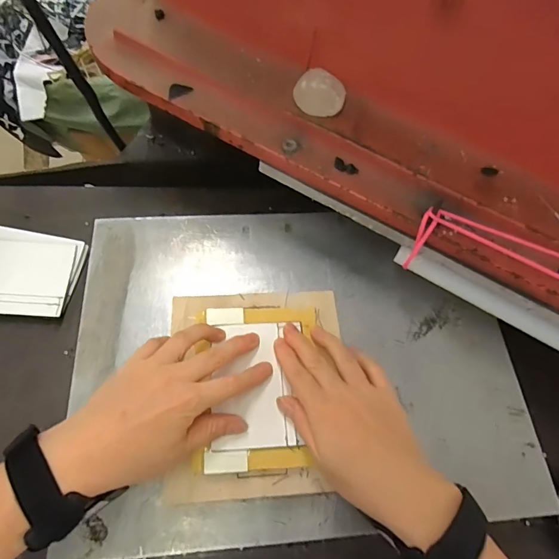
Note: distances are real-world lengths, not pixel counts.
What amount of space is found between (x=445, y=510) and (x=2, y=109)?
1262 mm

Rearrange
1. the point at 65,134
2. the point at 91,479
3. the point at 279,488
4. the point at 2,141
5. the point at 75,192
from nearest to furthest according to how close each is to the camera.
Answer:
1. the point at 91,479
2. the point at 279,488
3. the point at 75,192
4. the point at 65,134
5. the point at 2,141

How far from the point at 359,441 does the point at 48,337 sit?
1.085 ft

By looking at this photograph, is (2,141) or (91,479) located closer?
(91,479)

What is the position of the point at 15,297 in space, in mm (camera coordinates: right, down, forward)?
(-276, 19, 432)

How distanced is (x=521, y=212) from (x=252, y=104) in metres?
0.268

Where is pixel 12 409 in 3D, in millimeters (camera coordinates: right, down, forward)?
(-260, 127, 403)

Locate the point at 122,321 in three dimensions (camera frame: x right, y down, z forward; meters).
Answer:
(-0.155, 0.042, 0.408)

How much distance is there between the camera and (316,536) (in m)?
0.336

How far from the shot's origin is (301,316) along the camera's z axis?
39.5 cm

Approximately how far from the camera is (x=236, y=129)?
1.334 feet

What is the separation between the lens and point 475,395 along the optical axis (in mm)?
395

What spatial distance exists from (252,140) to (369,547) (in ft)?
1.268

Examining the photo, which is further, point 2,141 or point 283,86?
point 2,141

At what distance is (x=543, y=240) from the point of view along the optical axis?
350mm

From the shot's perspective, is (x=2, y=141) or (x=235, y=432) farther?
(x=2, y=141)

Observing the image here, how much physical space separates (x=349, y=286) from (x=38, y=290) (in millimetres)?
330

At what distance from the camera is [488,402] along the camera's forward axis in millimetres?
393

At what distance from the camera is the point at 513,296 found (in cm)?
36.5

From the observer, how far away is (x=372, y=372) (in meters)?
0.348

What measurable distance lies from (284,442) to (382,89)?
1.086 ft

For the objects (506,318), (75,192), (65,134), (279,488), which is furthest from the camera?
(65,134)

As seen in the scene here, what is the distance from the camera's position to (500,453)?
374mm
